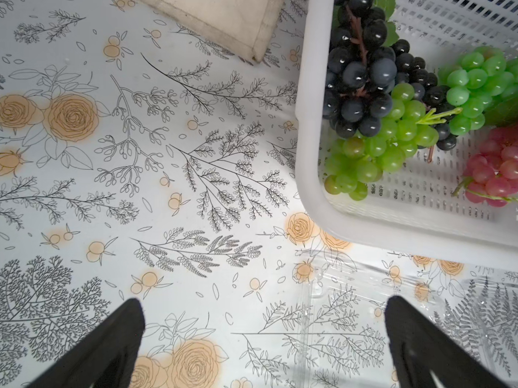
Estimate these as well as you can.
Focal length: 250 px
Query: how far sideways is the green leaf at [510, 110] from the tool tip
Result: 0.271m right
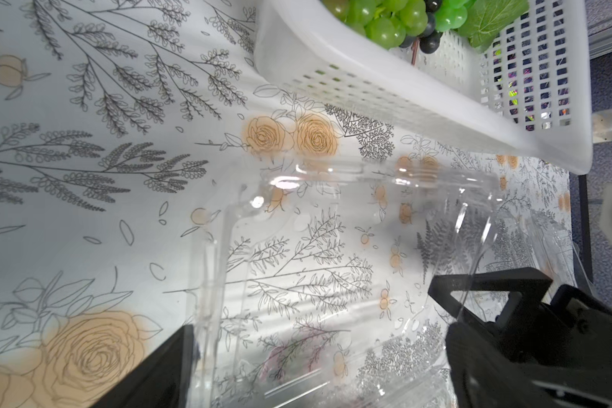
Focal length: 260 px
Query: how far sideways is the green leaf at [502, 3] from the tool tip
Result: 0.187m right
